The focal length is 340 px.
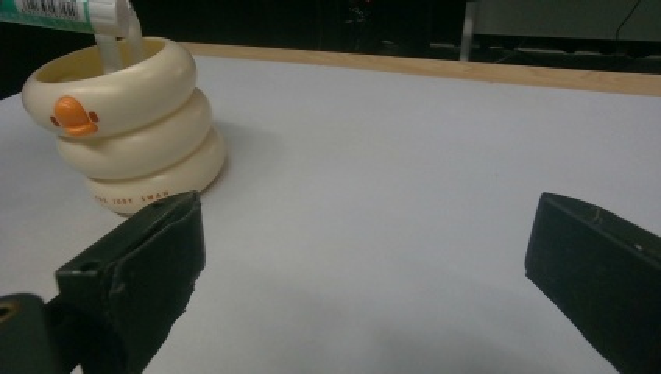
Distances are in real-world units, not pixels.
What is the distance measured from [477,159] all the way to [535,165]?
3.8cm

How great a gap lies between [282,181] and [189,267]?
0.182 meters

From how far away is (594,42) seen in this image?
4.796ft

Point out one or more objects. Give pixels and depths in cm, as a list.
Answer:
- cream ringed holder (130, 117): 19.4 cm

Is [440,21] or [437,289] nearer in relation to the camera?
[437,289]

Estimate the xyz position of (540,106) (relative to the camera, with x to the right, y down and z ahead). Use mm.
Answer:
(185, -70, 296)

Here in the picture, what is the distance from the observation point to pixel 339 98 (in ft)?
1.147

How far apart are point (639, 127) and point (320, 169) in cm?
24.5

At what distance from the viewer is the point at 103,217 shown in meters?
0.248

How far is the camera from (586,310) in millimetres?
70

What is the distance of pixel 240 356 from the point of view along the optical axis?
159mm

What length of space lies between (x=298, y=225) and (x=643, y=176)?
22.4cm

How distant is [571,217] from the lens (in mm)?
71

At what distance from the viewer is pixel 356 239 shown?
0.205 metres

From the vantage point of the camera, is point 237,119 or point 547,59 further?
point 547,59

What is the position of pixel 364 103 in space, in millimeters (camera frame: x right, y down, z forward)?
(34, -82, 336)

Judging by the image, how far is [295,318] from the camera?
17.1 cm

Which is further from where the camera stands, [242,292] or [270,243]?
[270,243]
